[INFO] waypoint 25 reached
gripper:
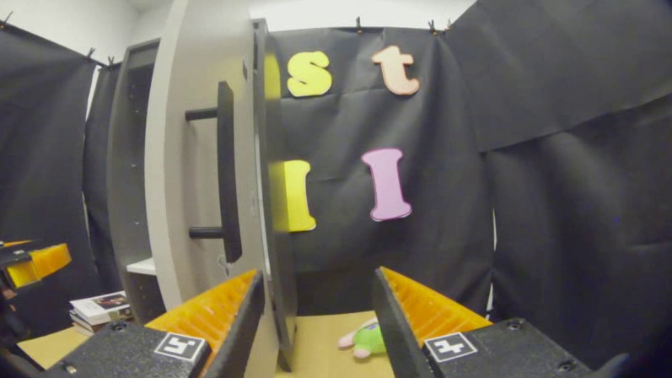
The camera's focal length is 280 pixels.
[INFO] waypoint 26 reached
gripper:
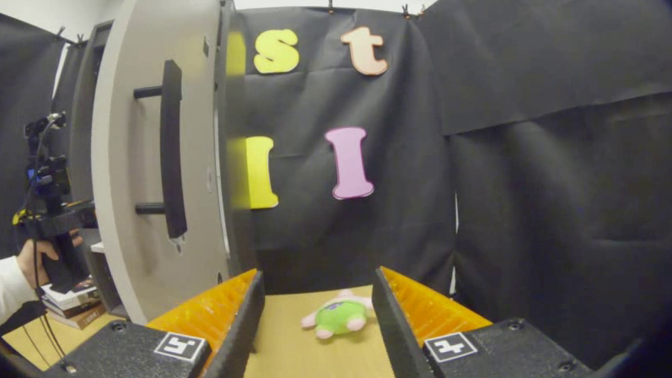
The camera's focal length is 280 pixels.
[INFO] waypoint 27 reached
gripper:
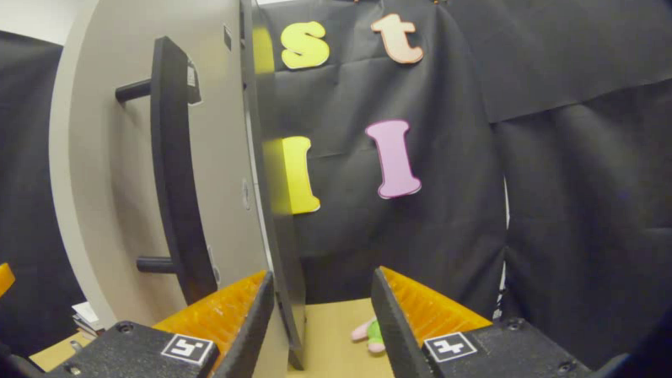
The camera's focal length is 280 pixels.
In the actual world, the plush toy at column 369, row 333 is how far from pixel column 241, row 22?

approximately 88.1 centimeters

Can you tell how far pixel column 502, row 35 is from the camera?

approximately 66.8 centimeters

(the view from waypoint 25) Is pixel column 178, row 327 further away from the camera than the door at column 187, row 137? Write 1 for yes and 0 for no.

0

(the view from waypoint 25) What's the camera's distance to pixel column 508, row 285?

approximately 87.3 centimeters

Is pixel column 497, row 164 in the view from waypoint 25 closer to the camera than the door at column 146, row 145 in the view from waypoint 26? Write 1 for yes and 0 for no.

0

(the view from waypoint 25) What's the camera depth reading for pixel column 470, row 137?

approximately 100.2 centimeters

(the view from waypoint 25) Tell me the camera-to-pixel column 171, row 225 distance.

approximately 14.5 centimeters

